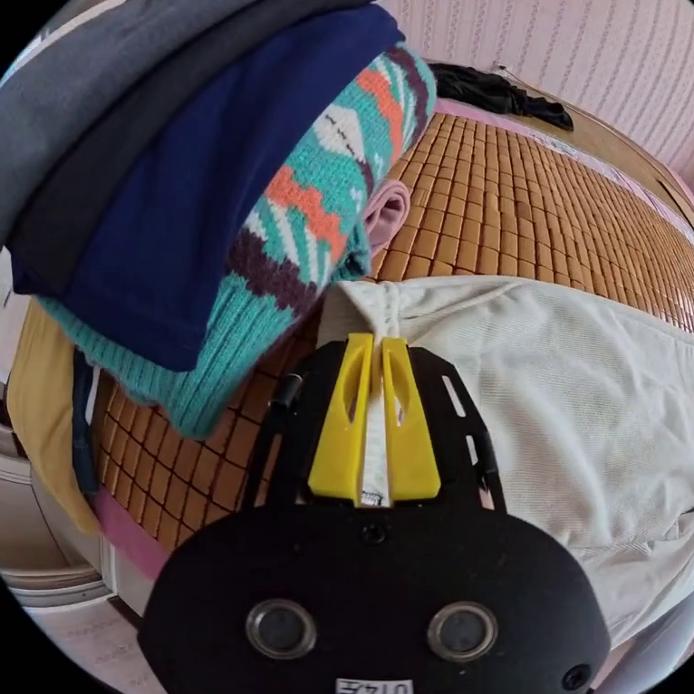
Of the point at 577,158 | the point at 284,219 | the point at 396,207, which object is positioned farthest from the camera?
the point at 577,158

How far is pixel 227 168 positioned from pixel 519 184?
0.437 m

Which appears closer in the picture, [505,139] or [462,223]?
[462,223]

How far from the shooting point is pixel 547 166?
1.077 ft

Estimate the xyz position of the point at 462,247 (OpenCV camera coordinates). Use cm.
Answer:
(13.0, -11.4, 25.7)

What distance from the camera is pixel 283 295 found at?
13.6cm

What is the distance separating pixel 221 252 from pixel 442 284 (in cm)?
19.3

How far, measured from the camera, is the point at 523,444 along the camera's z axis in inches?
6.10

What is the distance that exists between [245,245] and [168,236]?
0.121 ft

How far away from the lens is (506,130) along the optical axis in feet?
1.266

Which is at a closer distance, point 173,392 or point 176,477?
point 173,392

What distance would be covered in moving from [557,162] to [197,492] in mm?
816

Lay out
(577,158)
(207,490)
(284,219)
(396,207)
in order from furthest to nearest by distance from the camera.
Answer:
(577,158) > (396,207) > (207,490) > (284,219)

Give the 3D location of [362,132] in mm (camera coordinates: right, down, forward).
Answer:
(5, -127, 119)

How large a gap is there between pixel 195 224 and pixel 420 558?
0.137m

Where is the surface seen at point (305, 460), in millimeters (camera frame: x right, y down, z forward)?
(-12, 33, 70)

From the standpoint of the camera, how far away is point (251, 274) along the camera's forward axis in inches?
4.65

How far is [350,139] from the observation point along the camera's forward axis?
0.117 m

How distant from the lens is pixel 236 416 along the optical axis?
21.4 centimetres

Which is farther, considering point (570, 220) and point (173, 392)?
point (570, 220)

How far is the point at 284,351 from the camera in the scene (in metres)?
0.227

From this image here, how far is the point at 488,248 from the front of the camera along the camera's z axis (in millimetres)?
255

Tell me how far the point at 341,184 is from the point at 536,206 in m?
0.350
